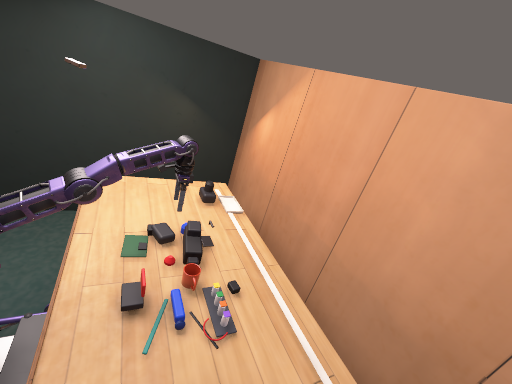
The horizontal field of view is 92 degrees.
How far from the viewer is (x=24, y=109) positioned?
1965 millimetres

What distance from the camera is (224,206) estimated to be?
5.766ft

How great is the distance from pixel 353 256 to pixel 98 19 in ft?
8.113

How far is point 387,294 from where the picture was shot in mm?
1222

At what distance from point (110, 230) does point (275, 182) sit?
1303 millimetres

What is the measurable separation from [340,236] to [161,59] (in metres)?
2.071

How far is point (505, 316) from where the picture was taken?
2.792 ft

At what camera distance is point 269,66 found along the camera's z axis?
233.8 centimetres

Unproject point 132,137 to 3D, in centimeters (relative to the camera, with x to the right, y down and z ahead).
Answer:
(-119.0, -52.5, 238.3)

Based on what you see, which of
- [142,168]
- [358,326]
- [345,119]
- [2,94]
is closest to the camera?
[142,168]

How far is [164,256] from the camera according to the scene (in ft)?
3.964

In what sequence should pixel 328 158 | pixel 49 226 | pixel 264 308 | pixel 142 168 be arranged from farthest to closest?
pixel 49 226 → pixel 328 158 → pixel 264 308 → pixel 142 168

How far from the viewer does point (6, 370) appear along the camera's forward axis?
2.682 feet

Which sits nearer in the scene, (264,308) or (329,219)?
(264,308)

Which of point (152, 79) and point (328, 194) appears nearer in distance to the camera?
point (328, 194)

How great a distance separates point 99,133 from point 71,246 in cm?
151.2

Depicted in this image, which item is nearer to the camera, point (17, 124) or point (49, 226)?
point (17, 124)

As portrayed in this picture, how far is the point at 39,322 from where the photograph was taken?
969 millimetres

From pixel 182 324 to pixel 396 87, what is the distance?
1432 mm

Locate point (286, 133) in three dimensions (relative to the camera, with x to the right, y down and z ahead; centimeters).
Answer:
(25.2, -48.3, 204.2)

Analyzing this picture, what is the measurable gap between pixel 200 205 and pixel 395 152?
4.001ft

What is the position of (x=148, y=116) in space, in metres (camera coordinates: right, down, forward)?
(-1.021, -0.717, 2.349)

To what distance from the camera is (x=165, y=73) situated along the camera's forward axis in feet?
7.322
